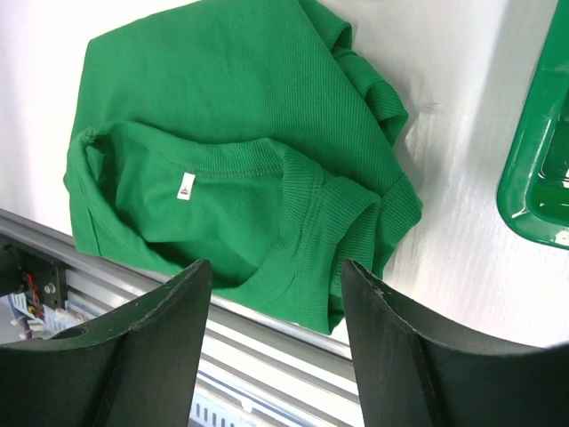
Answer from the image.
Looking at the gripper, you'd find the white label off to the left in this shot.
The green cloth near x=250, y=97 is, relative to the gripper in this image, on the left.
the on-screen vertical direction for getting the white label to the green cloth near x=250, y=97 is up
